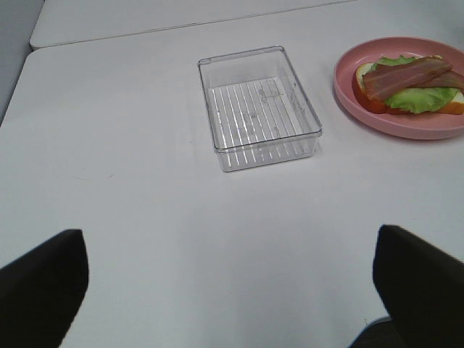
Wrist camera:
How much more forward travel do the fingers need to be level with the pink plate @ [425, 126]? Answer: Roughly 35.3 centimeters.
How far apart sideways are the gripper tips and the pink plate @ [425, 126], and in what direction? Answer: 26.2 centimeters to the right.
